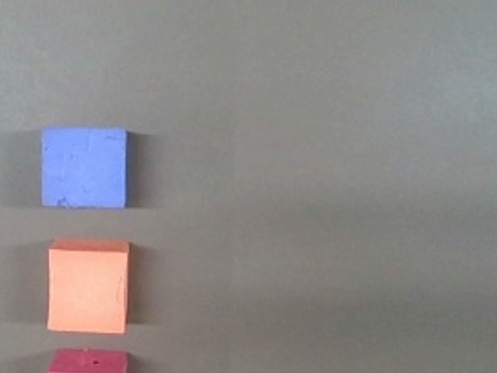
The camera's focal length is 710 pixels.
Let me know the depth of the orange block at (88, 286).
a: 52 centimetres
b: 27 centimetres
a
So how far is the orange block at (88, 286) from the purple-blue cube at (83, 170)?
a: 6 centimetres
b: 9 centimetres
b
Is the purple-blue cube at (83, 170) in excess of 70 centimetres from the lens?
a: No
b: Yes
a
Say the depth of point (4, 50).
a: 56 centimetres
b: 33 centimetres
a
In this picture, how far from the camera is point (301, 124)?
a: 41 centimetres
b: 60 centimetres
b
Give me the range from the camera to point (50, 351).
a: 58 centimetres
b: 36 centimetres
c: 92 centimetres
a
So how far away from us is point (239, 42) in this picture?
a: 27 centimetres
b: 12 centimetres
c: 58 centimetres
c
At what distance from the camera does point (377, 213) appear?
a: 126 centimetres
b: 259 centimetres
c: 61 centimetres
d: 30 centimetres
c
